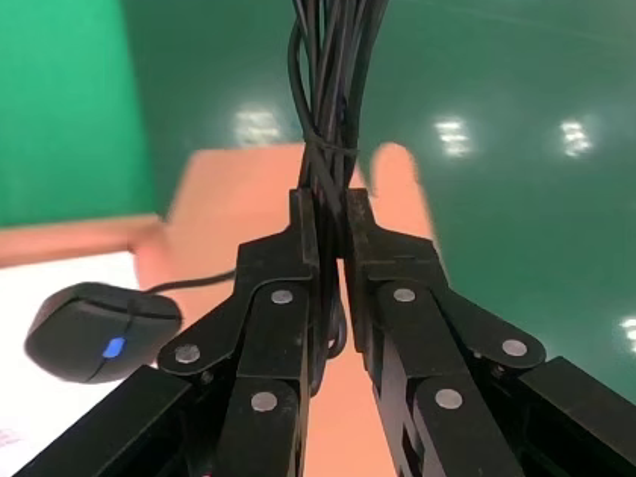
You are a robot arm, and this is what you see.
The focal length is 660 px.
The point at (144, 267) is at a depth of 43.2 cm.
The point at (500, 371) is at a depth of 10.0 cm.
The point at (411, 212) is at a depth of 53.2 cm.
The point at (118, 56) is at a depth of 49.8 cm.
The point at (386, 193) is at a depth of 53.2 cm.
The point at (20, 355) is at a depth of 40.0 cm.
